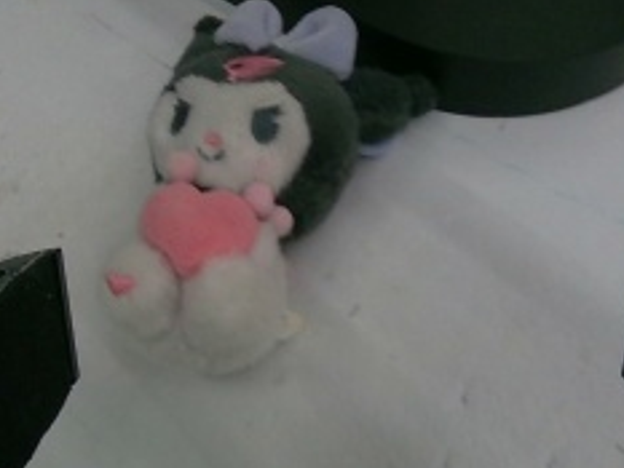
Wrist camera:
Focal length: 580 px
Comparing how far the plush toy at (228, 212) and the black oval tray at (507, 6) are from the camera, the nearer is the plush toy.
The z-distance from the camera to the surface at (159, 316) is 14.5 centimeters.
Along the camera's viewing axis, the surface at (277, 284) is 16.0 centimeters out.
Relative to the camera, the surface at (550, 156) sits at a depth of 20.8 centimeters.
The distance separating the black oval tray at (507, 6) and the plush toy at (228, 212) is roughly 15.9 centimeters.
Relative to the camera, the surface at (250, 17) sits at a depth of 18.9 centimeters.
In the real scene, the surface at (250, 17) and the surface at (159, 316) are separated by 10.3 centimeters, point to point.
Looking through the camera, the surface at (429, 207) is about 20.4 centimeters away.
